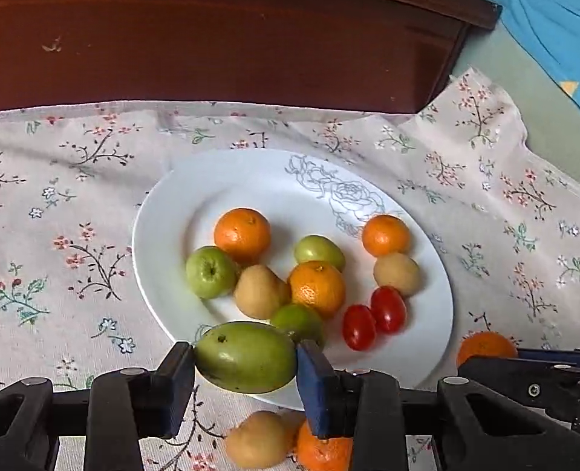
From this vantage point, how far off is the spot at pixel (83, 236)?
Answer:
9.9in
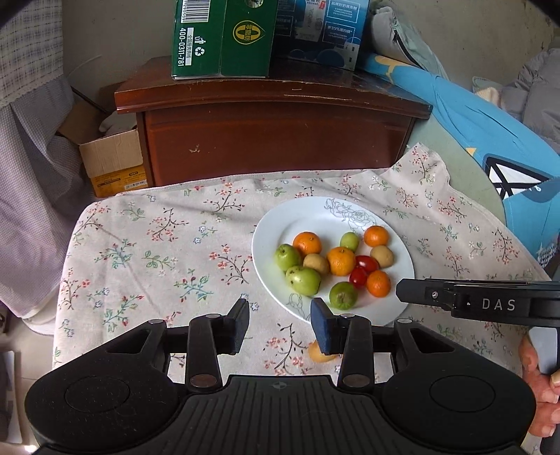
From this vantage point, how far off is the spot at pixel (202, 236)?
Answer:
12.3in
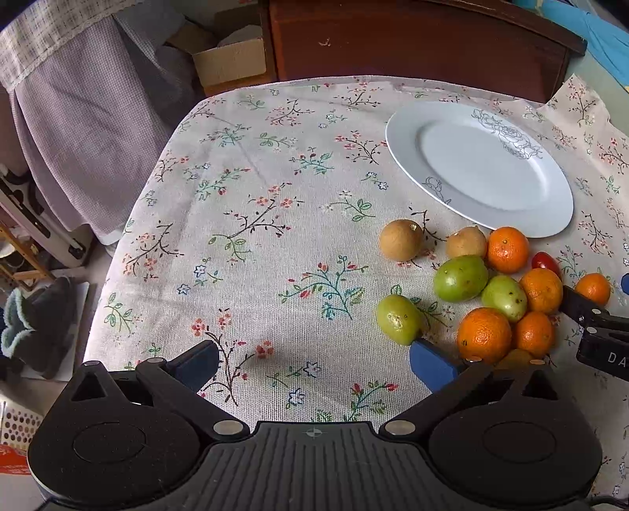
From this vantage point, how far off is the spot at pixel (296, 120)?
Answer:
11.6in
